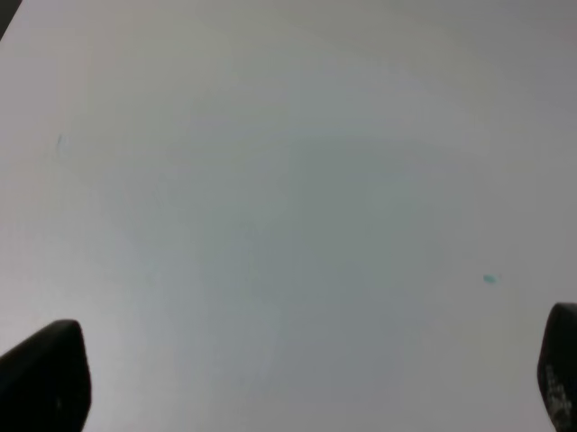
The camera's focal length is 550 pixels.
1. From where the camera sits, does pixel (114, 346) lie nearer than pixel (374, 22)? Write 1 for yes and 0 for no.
1
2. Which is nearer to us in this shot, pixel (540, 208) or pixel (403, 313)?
pixel (403, 313)
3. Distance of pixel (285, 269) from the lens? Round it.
roughly 39 centimeters
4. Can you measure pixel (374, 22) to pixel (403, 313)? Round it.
roughly 30 centimeters
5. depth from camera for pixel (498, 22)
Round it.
roughly 56 centimeters
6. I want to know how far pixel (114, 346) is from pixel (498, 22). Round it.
roughly 47 centimeters
